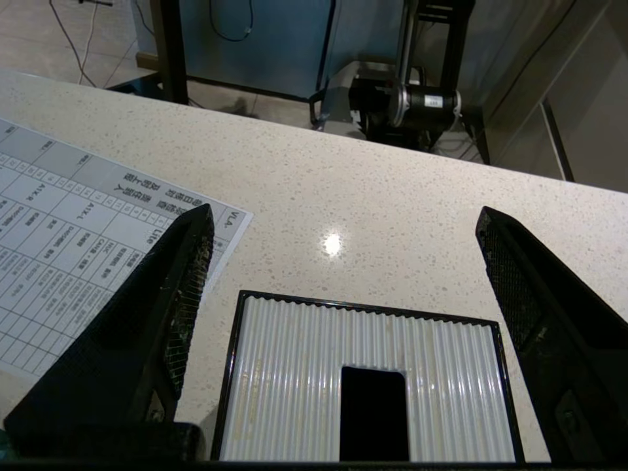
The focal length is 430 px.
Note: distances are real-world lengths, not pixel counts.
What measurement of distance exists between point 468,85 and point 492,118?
0.180 metres

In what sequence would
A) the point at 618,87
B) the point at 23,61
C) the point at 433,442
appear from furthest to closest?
the point at 23,61 → the point at 618,87 → the point at 433,442

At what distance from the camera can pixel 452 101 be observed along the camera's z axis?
1.193m

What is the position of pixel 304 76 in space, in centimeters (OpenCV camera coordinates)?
(-3.8, -64.9, 174.9)

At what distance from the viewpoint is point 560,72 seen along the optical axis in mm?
1264

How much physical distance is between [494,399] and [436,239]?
261mm

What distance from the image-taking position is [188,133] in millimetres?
463

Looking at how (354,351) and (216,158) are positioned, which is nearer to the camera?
(354,351)

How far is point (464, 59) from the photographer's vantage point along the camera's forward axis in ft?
5.442

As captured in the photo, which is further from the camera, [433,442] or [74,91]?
[74,91]

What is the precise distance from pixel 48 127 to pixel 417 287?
0.402 metres

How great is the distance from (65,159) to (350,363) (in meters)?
0.365

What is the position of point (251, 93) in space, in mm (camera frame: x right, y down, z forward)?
(-262, -597, 1801)

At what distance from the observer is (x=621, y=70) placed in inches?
40.00

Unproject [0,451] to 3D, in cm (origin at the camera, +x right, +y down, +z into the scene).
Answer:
(-19.6, 13.5, 26.2)

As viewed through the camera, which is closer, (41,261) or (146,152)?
(41,261)

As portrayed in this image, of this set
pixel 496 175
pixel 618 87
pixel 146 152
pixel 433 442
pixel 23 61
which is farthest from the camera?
pixel 23 61

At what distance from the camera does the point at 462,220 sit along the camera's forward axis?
45.9 centimetres

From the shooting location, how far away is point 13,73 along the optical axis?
18.33 inches

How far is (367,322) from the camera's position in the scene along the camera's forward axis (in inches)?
8.04

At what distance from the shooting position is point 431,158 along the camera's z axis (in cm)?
50.8

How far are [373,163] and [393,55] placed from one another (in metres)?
1.348

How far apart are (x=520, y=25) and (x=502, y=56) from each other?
0.123 m
